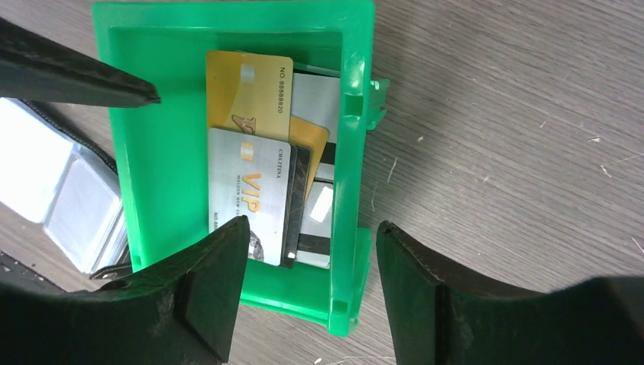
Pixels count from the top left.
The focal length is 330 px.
Give the along-axis distance from the fingertip plane to the yellow card at 249,79. Use centimeters. Number only. 8.3
Give the along-axis distance from the fingertip plane to the green plastic tray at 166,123. Use centimeters. Number only. 5.8
Does the extended centerline of the gripper come within 3 cm of the green plastic tray? Write 1 for yes and 0 for no. 0
